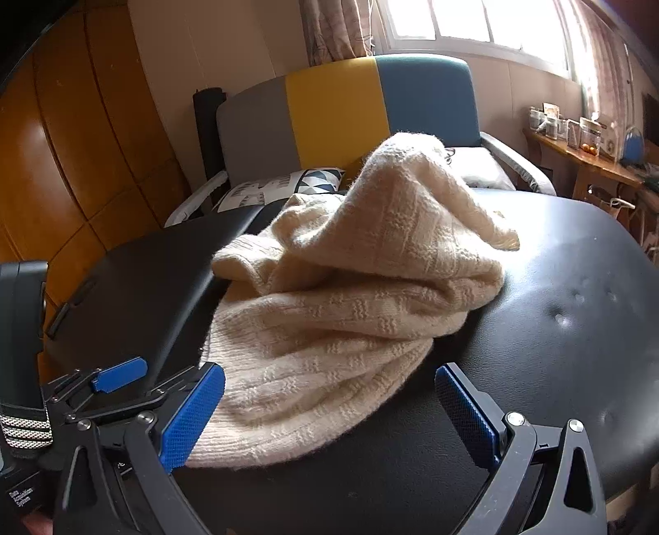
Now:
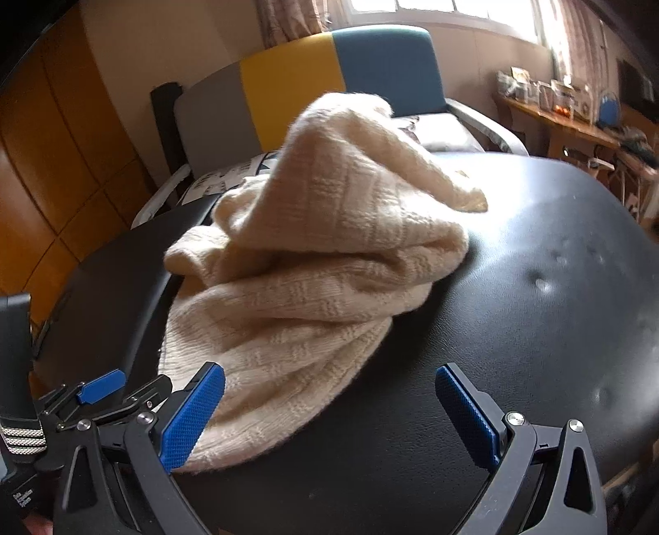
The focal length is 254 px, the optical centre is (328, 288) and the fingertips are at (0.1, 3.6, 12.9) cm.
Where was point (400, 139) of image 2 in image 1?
[457, 183]
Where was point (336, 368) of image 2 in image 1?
[384, 380]
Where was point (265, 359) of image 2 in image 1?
[322, 366]
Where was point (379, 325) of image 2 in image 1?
[423, 344]
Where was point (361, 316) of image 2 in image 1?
[412, 335]
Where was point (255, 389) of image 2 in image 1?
[307, 393]
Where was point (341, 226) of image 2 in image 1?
[407, 256]
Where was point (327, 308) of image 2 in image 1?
[385, 325]
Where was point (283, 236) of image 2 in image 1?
[354, 257]
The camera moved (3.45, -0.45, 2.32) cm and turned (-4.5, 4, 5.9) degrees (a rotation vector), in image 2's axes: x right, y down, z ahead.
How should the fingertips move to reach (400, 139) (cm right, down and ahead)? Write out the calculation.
Match in image 1: (457, 183)
Lens distortion: too large to triangulate
Depth by eye ≈ 15.6 cm
Right of the camera ≈ 5.3 cm
Down from the camera ≈ -10.9 cm
Offset = (right, down, depth) − fingertips = (5.3, -10.9, 15.6) − (0.1, 3.6, 12.9) = (5.2, -14.5, 2.7) cm
Between the fingers? no
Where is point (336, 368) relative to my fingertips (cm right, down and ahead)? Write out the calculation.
Match in image 1: (384, 380)
Lens distortion: too large to triangulate
Depth by eye ≈ 18.5 cm
Right of the camera ≈ 0.6 cm
Down from the camera ≈ 6.1 cm
Offset = (right, down, depth) − fingertips = (0.6, 6.1, 18.5) − (0.1, 3.6, 12.9) = (0.5, 2.5, 5.6) cm
Between the fingers? no
